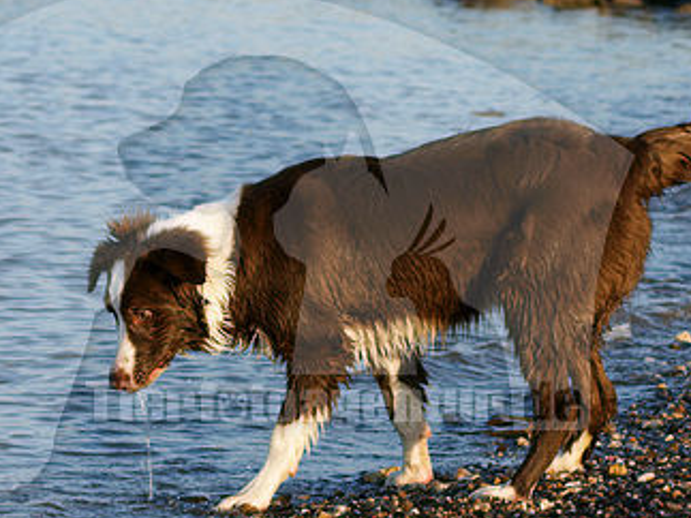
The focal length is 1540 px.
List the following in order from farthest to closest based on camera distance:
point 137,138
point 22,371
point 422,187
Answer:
point 137,138 > point 22,371 > point 422,187

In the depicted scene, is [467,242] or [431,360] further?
[431,360]

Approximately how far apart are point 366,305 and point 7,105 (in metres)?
9.81

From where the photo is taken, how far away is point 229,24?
2086 centimetres

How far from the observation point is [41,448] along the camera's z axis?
323 inches

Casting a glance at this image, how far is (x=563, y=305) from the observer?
721cm

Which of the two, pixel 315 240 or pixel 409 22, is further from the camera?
pixel 409 22

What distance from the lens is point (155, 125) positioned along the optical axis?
1588 centimetres

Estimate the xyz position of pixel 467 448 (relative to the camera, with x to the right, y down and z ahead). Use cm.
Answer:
(67, 104, 850)

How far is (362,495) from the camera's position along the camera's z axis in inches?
300

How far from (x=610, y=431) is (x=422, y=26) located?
15.8 metres

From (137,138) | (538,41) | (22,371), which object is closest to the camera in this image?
(22,371)

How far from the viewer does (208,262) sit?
7157mm

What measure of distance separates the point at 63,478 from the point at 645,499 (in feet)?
9.53

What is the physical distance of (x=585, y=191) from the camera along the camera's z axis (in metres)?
7.06

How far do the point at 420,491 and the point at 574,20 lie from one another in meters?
18.6

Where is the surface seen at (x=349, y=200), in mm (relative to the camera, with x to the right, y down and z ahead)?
(19, -276, 7224)

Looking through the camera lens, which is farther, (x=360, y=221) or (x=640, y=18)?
(x=640, y=18)

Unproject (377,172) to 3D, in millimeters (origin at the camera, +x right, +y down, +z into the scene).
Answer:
(150, -408, 7270)

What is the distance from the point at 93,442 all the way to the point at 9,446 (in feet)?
1.52

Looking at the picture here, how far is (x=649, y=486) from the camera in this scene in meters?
7.38

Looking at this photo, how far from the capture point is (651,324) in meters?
10.9

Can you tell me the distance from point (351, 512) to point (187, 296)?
1.28m
